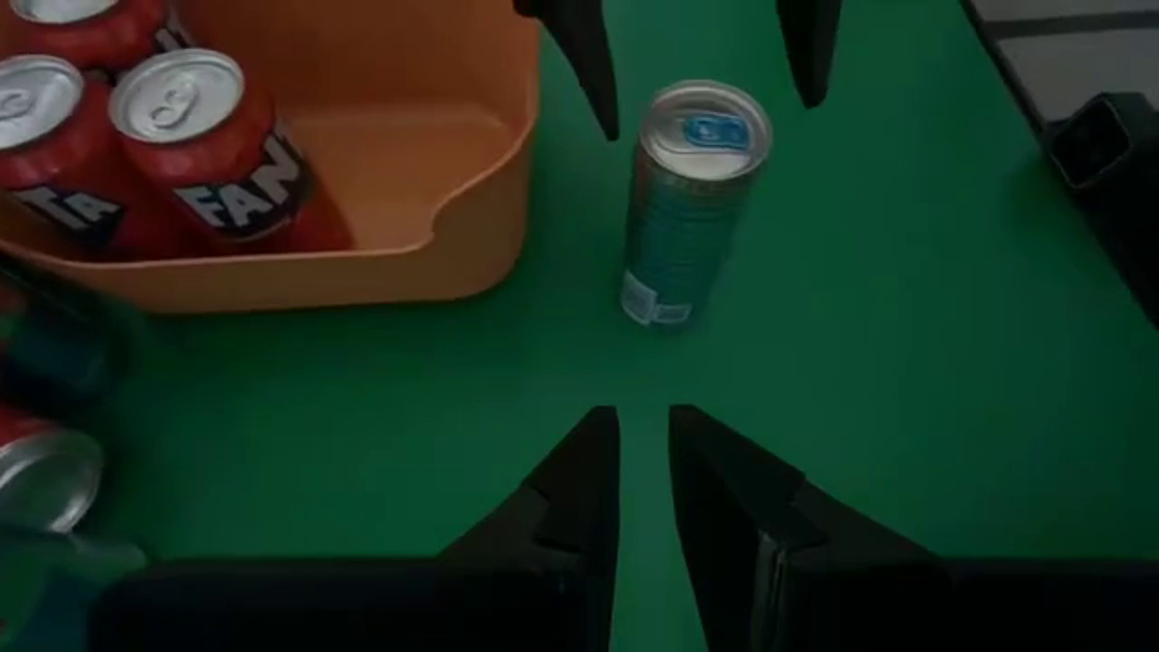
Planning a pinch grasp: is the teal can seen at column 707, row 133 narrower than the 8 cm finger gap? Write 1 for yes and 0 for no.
1
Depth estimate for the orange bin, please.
38.6 cm
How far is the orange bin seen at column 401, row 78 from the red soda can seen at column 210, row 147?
17.0 cm
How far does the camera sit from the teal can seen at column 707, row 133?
23.4 cm
